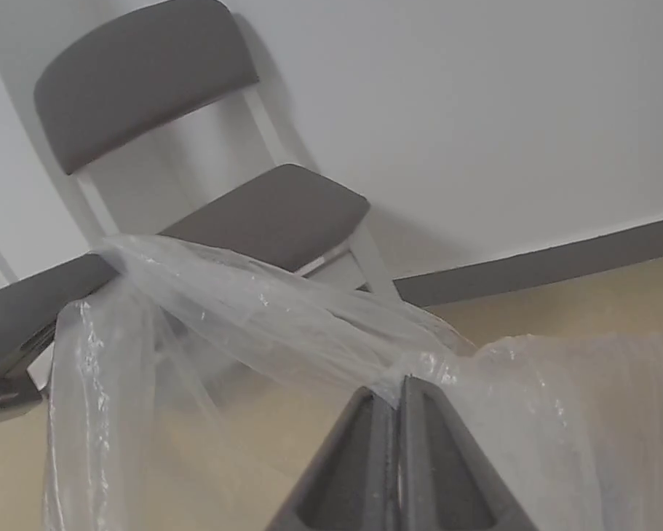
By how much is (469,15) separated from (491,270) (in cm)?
50.2

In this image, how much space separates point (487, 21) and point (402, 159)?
11.28 inches

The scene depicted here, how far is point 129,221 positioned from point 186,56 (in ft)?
1.11

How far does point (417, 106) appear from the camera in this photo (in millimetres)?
591

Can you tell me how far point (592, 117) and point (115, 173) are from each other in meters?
0.89

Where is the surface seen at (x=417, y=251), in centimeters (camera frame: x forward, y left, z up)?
(78.4, -18.1, 2.7)

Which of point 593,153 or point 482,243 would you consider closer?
point 593,153

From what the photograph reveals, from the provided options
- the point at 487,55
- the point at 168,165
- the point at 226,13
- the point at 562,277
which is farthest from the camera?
the point at 168,165

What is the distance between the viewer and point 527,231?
0.67 meters

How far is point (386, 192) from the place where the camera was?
0.72 metres

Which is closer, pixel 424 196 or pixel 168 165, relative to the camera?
pixel 424 196

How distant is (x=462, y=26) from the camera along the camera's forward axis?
1.575 ft

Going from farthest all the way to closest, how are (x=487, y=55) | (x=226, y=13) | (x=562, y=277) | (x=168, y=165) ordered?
(x=168, y=165), (x=562, y=277), (x=226, y=13), (x=487, y=55)

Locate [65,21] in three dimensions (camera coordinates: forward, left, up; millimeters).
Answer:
(615, 594, 477)

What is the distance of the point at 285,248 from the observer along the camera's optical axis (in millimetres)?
358

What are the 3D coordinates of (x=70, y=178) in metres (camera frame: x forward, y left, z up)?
(0.653, 0.513, 0.146)

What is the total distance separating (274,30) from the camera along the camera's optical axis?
58.7 centimetres

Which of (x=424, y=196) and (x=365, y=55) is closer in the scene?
(x=365, y=55)

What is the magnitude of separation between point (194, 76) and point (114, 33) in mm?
167

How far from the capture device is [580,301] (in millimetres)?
640

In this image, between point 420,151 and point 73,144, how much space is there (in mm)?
611

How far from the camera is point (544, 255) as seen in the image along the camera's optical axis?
0.68 meters

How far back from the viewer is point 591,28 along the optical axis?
0.41 m
